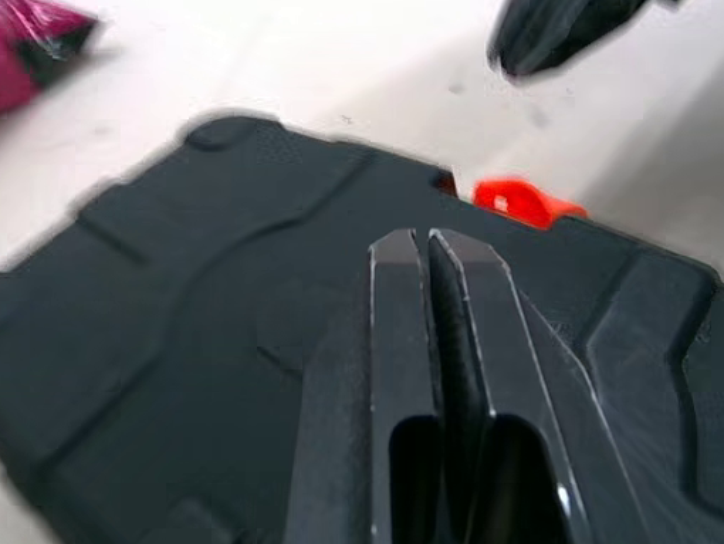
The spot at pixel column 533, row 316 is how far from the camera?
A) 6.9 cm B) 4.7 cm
A)
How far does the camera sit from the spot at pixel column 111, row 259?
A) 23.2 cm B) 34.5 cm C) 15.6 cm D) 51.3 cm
C)
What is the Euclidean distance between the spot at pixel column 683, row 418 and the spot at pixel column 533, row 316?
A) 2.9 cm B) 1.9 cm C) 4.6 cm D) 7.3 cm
C)
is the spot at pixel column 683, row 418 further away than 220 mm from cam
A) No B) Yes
A)
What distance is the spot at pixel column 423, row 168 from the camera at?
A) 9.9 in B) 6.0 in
B)
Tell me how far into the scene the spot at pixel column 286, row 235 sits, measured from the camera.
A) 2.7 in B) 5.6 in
B)
